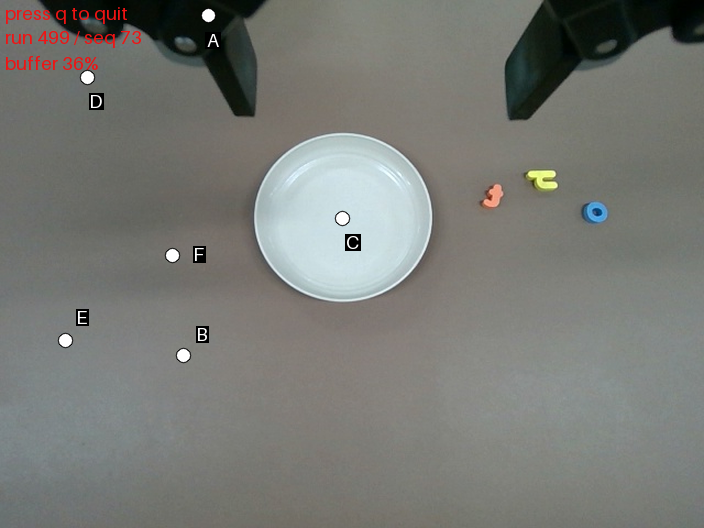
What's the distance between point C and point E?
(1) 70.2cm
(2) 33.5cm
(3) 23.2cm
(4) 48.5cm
2

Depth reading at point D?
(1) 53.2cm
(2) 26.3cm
1

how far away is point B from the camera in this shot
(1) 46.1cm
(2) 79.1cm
1

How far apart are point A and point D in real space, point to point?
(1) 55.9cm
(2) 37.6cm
1

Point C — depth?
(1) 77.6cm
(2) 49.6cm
2

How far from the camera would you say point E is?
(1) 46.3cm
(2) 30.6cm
1

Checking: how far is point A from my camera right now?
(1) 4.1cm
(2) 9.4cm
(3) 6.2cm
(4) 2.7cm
2

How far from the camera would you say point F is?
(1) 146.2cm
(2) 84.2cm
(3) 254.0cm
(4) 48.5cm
4

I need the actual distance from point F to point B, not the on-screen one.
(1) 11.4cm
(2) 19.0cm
1

